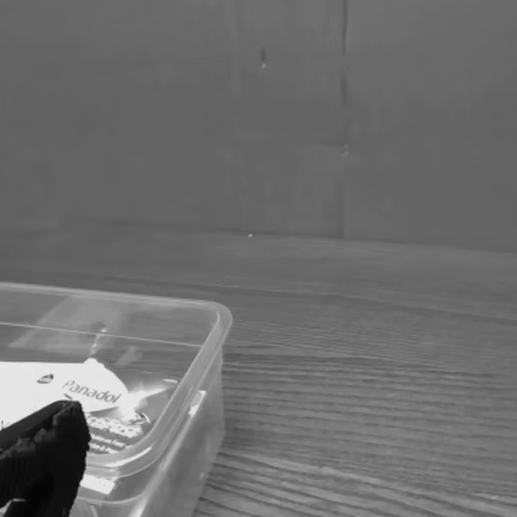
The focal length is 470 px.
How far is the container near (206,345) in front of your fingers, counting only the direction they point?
14.1 cm
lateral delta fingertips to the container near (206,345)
left: 5.3 cm
